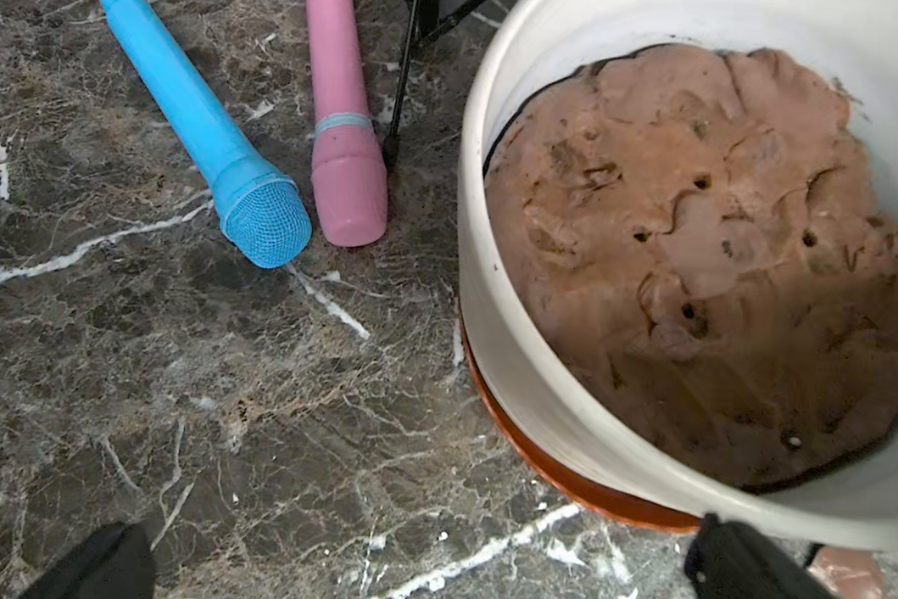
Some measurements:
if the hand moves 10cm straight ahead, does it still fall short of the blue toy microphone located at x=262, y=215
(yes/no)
yes
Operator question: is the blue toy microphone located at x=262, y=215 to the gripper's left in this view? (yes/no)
yes
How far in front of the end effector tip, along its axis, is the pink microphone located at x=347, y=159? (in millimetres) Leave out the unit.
245
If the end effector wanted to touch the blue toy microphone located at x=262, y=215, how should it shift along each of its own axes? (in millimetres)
left 89, down 53, forward 227
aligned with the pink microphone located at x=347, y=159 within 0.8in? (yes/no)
no
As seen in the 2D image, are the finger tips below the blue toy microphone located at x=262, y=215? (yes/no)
yes
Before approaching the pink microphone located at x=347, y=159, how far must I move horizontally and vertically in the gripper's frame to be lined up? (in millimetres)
left 42, down 29
